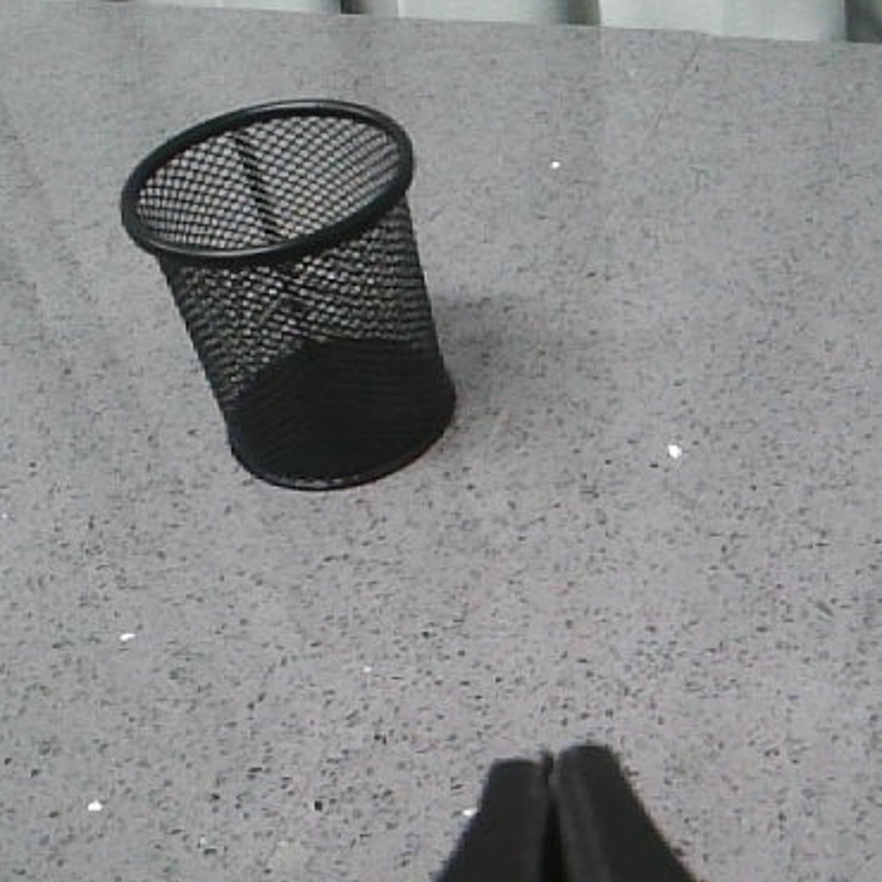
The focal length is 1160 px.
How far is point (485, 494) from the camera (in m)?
0.384
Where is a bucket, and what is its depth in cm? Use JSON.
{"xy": [292, 292], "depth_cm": 33.5}
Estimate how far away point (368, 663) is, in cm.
34.0
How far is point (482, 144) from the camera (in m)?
0.544
